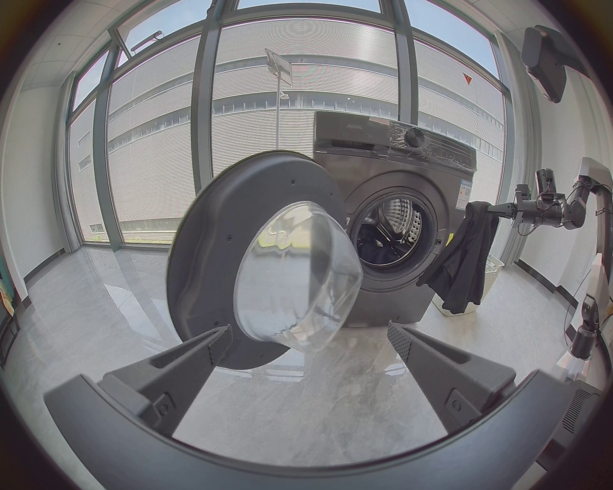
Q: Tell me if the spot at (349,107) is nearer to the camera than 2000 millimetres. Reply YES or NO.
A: YES.
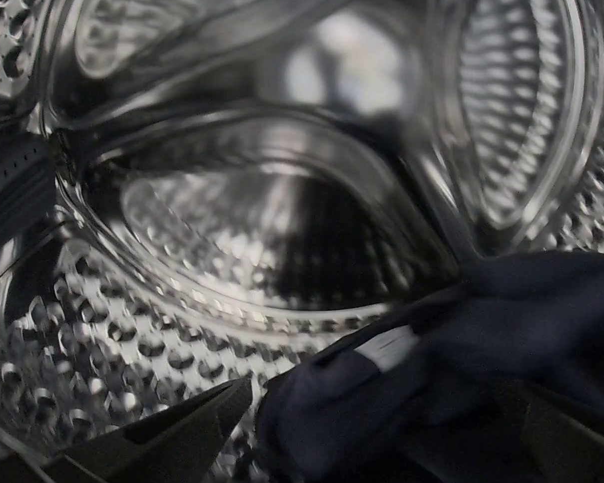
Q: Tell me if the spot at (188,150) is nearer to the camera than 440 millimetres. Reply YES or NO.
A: YES.
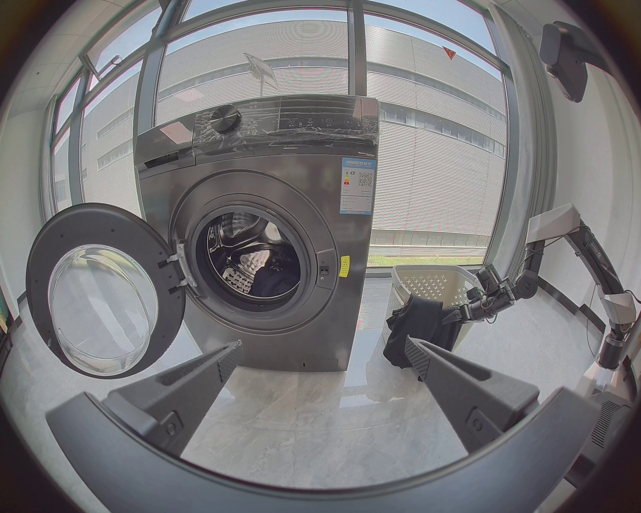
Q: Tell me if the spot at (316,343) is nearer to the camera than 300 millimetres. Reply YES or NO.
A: NO.
